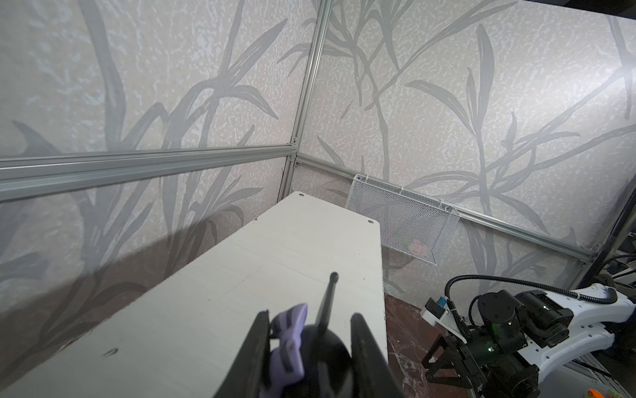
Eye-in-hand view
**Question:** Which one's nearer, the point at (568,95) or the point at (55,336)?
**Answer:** The point at (55,336) is closer.

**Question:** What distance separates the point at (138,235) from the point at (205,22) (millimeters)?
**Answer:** Estimated: 358 millimeters.

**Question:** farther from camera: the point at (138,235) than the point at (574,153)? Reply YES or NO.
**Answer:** NO.

